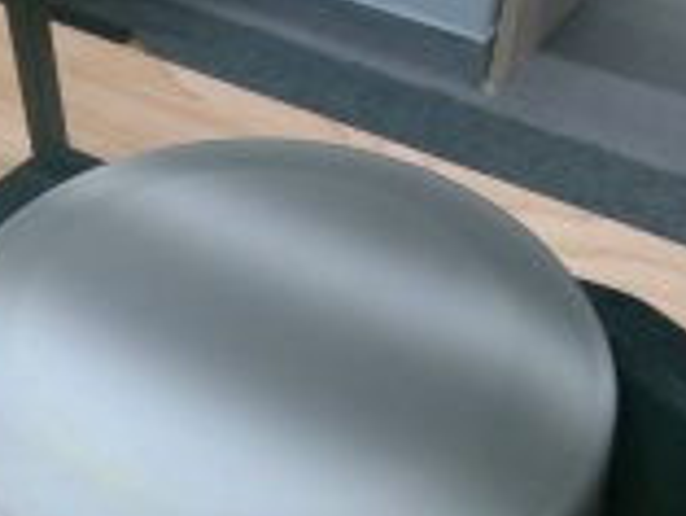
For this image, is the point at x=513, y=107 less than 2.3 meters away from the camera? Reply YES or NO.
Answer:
YES
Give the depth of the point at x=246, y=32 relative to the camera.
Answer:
about 1.85 meters
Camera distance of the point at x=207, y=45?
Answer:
about 1.80 meters
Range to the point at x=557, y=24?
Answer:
about 1.88 meters
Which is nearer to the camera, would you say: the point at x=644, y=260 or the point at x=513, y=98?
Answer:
the point at x=644, y=260
